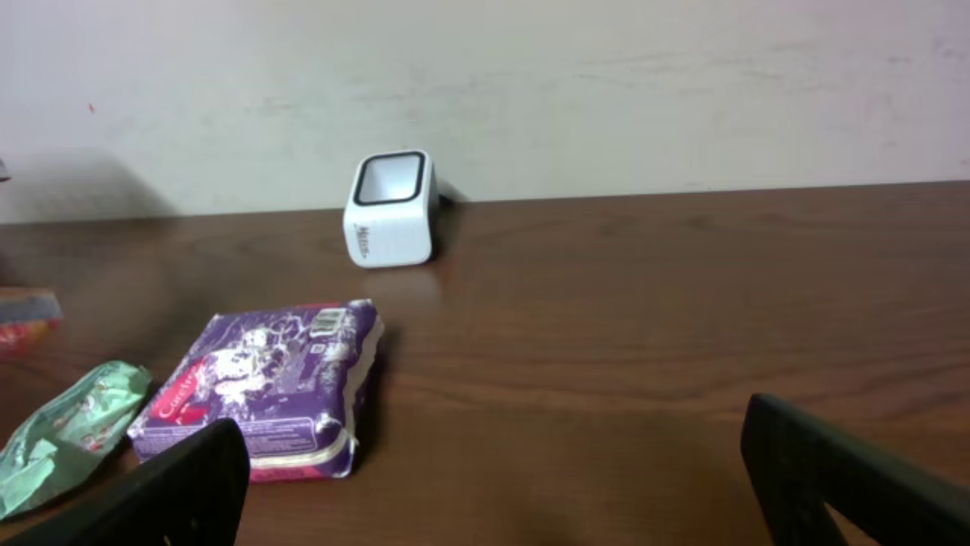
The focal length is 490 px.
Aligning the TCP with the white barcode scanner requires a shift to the left.
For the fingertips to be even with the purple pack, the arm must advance 173 mm.
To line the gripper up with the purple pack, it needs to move 129 mm to the left.
